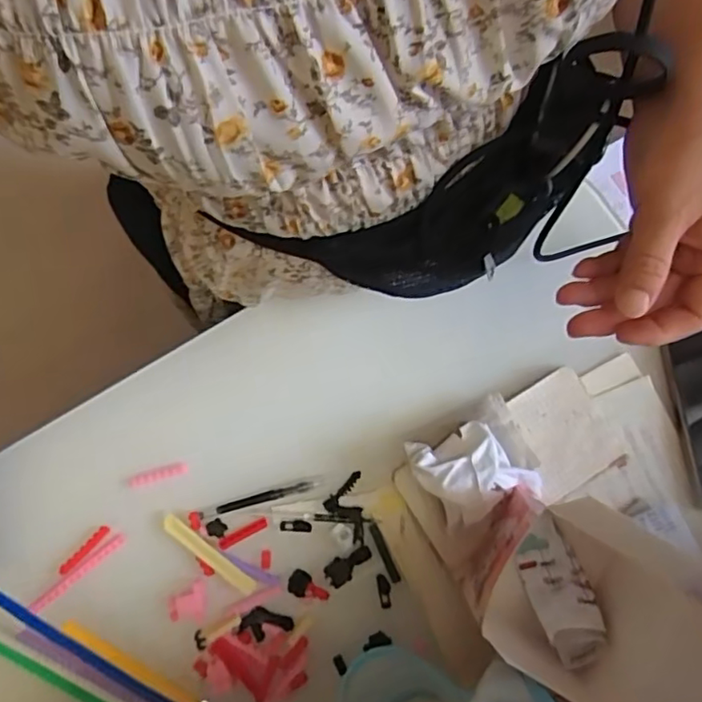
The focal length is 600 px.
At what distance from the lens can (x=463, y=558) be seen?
18.72 inches

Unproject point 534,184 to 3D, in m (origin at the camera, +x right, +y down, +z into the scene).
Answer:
(0.122, -0.111, 0.401)

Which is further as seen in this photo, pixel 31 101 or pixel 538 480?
pixel 538 480

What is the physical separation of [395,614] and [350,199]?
33.0cm

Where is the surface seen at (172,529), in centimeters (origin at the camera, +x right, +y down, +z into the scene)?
(-14.6, 14.6, 49.2)

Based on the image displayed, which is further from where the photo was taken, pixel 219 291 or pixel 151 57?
pixel 219 291

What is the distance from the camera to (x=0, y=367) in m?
0.64

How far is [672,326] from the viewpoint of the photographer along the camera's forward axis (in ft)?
1.03

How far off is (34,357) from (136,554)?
287 millimetres

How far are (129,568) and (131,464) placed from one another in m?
0.08

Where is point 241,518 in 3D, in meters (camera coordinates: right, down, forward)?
(-0.090, 0.138, 0.496)

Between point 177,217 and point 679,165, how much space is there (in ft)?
1.00

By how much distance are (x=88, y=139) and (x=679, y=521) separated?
0.48 meters

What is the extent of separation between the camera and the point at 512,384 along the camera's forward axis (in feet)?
1.66

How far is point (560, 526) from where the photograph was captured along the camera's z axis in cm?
46.9

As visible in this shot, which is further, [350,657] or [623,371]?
[623,371]

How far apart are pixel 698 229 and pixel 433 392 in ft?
0.79

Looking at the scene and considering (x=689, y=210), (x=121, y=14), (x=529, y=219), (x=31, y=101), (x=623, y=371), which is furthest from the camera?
(x=623, y=371)

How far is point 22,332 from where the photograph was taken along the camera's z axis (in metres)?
0.65

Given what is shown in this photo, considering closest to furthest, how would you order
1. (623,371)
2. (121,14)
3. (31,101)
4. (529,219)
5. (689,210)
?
1. (121,14)
2. (31,101)
3. (689,210)
4. (529,219)
5. (623,371)

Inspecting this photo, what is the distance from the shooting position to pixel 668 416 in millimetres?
509

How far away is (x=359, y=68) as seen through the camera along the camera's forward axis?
22.3 centimetres

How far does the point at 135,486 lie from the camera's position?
0.50 m
